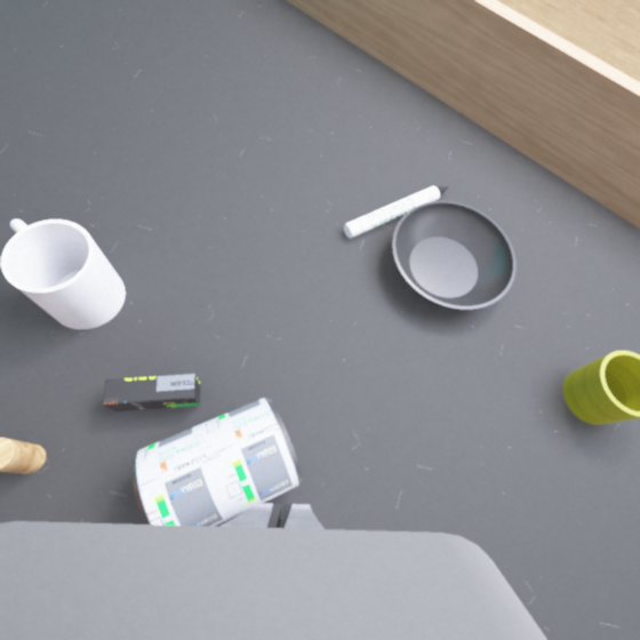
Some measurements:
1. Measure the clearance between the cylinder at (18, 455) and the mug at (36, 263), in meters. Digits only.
0.107
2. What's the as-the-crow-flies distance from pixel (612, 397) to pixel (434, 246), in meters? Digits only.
0.224
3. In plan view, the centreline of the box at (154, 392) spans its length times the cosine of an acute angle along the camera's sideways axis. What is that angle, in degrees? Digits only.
6
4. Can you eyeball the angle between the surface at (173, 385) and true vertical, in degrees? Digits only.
90
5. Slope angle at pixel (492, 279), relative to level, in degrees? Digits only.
44
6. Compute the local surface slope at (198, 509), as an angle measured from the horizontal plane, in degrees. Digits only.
38
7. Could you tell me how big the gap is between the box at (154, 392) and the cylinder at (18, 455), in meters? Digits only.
0.061
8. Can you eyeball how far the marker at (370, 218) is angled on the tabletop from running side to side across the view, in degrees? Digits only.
30
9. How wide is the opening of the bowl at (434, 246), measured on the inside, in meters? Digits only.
0.127
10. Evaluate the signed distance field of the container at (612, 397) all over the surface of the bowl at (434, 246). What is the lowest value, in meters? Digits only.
0.101
